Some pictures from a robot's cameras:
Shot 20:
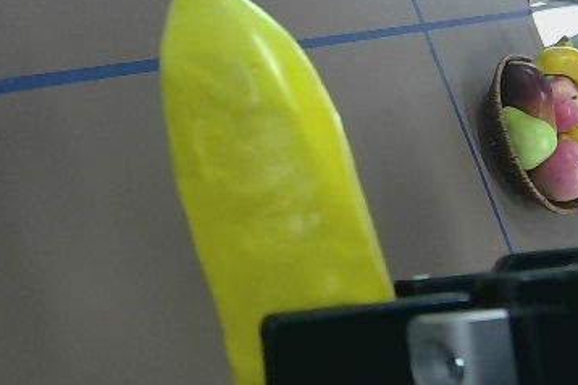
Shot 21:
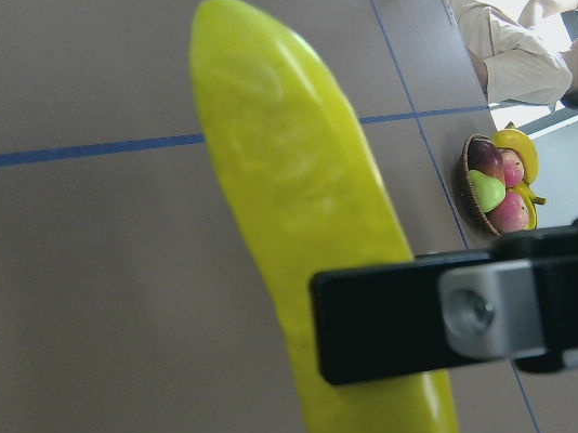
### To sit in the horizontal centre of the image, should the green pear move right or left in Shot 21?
Left

